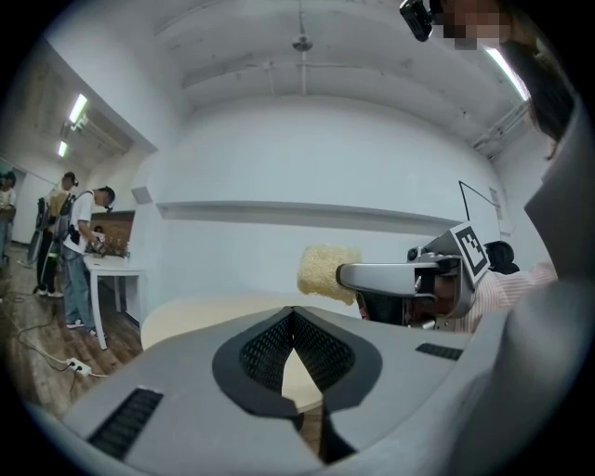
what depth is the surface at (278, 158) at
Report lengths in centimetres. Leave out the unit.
107.1

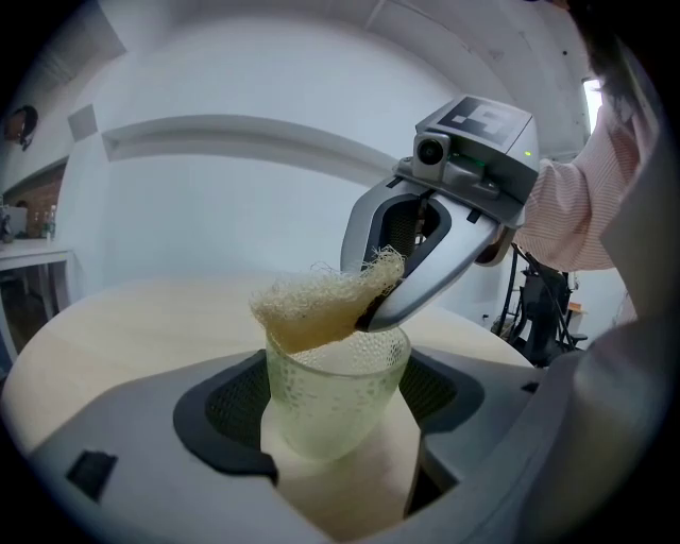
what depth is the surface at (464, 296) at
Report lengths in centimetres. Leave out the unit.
123.7

